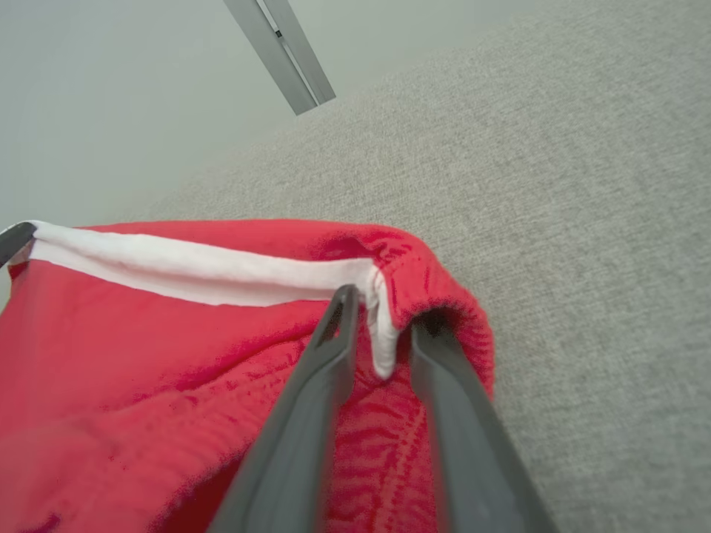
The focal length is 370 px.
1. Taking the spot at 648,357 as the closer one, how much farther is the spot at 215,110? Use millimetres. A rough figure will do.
518
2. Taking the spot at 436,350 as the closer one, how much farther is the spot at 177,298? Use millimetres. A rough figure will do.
69
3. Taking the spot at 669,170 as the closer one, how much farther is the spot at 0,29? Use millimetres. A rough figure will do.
402
